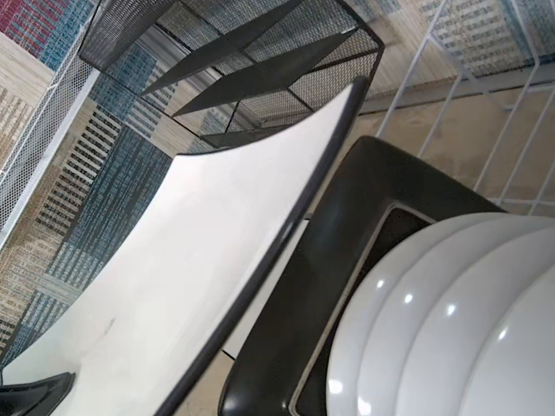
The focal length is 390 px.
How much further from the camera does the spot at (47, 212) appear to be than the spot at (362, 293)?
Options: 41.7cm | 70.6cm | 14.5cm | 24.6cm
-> 41.7cm
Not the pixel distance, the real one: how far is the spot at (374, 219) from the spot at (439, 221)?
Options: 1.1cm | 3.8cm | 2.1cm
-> 3.8cm
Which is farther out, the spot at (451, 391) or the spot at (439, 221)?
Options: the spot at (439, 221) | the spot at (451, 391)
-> the spot at (439, 221)
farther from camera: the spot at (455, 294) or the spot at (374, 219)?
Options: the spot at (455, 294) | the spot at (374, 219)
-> the spot at (374, 219)
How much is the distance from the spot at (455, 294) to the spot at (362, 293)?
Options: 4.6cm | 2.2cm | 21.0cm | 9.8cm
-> 4.6cm
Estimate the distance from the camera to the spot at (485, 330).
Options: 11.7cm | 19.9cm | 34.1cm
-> 19.9cm
